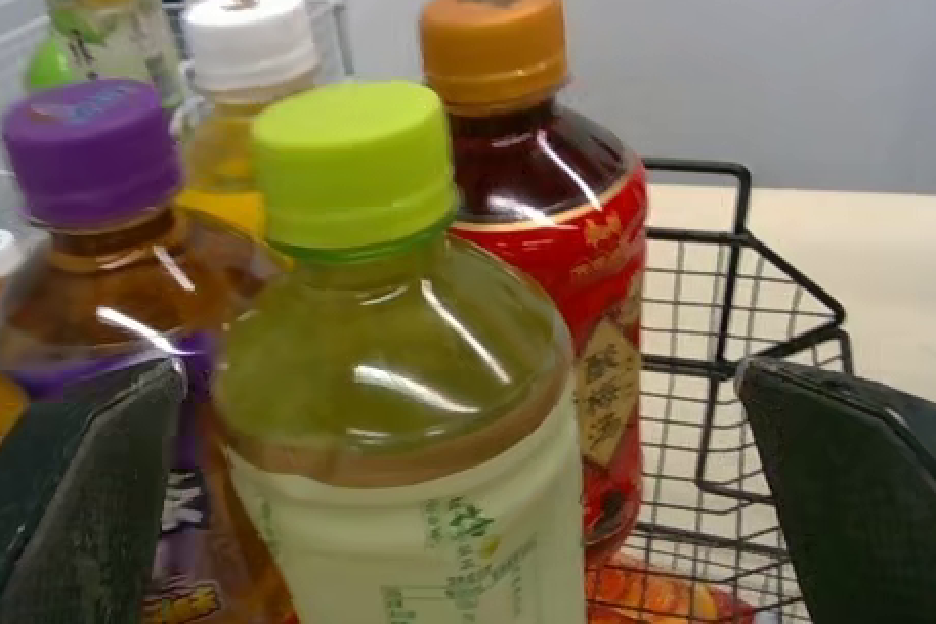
<question>narrower than 1 centimeter, the lime cap at (353,156)?
A) No
B) Yes</question>
<answer>A) No</answer>
